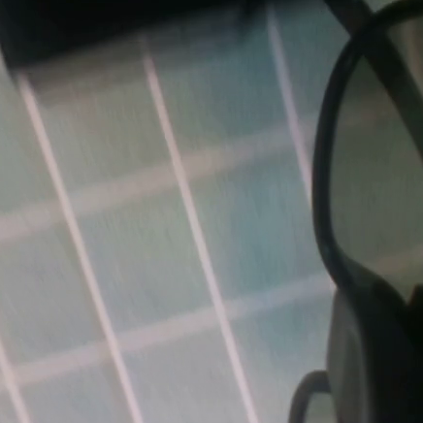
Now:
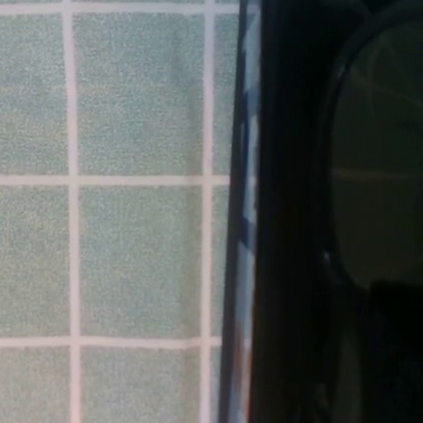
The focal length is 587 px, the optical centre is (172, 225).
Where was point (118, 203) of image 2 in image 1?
out of view
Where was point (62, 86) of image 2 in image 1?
out of view
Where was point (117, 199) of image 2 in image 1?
out of view
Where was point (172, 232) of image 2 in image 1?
out of view
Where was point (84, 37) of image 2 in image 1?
out of view
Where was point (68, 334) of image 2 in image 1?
out of view
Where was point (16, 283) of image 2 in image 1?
out of view
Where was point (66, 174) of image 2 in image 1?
out of view
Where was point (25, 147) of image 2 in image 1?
out of view
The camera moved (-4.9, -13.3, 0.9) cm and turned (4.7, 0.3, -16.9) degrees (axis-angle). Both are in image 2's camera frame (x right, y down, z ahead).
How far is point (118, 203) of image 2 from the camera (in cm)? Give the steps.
Match in image 1: out of view, so can't triangulate
Depth by eye ≈ 19.5 cm
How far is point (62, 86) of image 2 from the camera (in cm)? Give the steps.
Match in image 1: out of view, so can't triangulate
Depth by eye ≈ 19.2 cm
